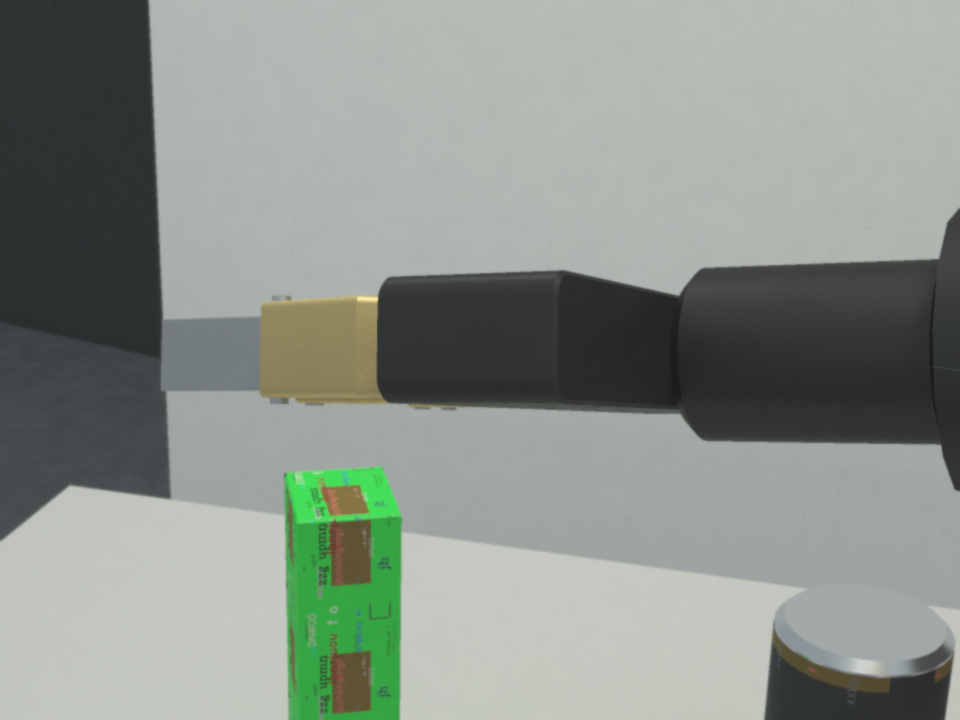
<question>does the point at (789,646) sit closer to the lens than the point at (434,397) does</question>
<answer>no</answer>
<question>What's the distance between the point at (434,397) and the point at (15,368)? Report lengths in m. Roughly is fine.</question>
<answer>approx 3.76 m</answer>
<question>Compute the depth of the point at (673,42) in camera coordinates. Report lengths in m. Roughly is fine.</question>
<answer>Roughly 1.03 m from the viewpoint.</answer>
